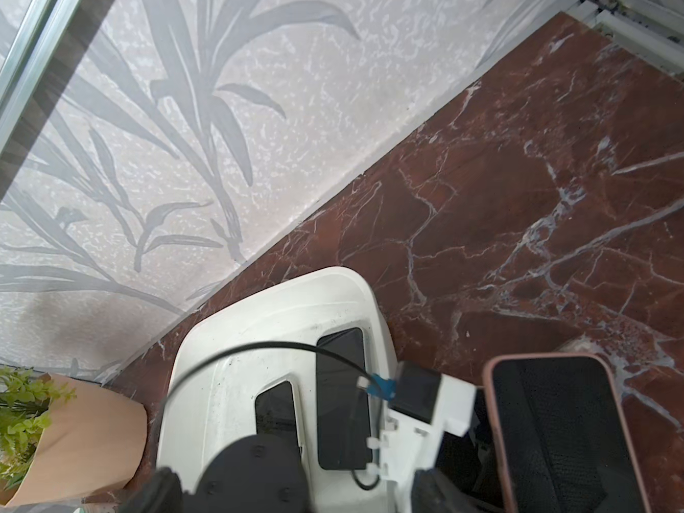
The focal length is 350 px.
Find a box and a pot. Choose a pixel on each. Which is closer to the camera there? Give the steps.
Box: pixel (273, 304), depth ≈ 46.2 cm
Pot: pixel (87, 437), depth ≈ 57.3 cm
Depths: 46.2 < 57.3
Closer to the camera: box
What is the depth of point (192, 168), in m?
0.522
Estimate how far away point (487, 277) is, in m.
0.352
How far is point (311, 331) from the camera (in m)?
0.448
